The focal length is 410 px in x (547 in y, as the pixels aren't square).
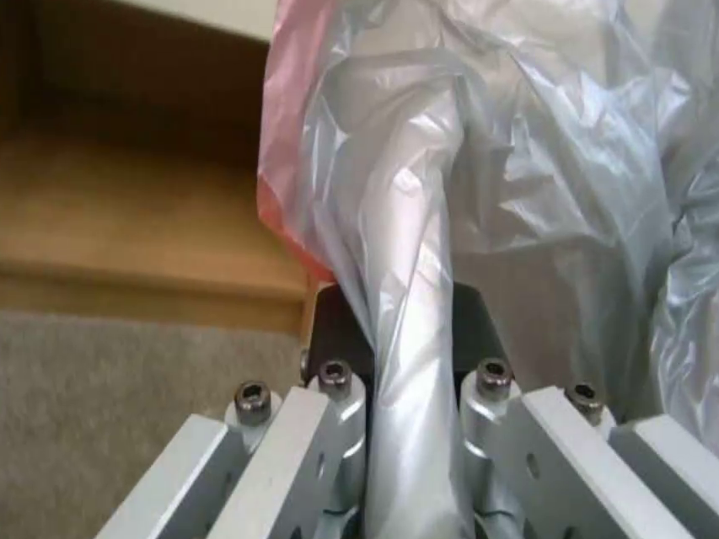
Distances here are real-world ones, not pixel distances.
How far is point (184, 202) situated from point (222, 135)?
0.492ft

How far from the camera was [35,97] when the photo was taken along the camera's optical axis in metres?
0.55

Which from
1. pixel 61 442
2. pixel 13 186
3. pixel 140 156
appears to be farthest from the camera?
pixel 140 156

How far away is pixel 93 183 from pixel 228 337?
0.706 ft

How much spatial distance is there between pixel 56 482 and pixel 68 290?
0.497ft

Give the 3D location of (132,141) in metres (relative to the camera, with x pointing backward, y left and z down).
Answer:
(-0.562, 0.312, -0.133)

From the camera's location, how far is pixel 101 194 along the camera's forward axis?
48.3 cm

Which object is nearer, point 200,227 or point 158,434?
point 158,434

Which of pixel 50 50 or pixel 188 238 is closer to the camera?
pixel 188 238

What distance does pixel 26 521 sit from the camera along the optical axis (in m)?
0.33

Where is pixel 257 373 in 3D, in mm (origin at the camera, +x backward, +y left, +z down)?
(-480, 118, 91)

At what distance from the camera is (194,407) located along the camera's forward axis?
431 millimetres

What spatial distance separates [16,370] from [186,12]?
1.046 feet

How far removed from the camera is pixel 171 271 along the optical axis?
1.460 ft

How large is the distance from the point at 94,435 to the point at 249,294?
0.18 m

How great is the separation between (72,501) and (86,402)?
7.7cm

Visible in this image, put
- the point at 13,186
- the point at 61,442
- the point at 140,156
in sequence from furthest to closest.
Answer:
1. the point at 140,156
2. the point at 13,186
3. the point at 61,442

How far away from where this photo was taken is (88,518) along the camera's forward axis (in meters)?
0.35

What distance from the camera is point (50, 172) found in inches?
18.87

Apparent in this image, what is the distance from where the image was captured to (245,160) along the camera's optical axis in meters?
0.61

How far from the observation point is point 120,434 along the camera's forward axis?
0.39 metres

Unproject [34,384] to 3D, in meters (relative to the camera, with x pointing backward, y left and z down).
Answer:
(-0.399, 0.320, 0.085)
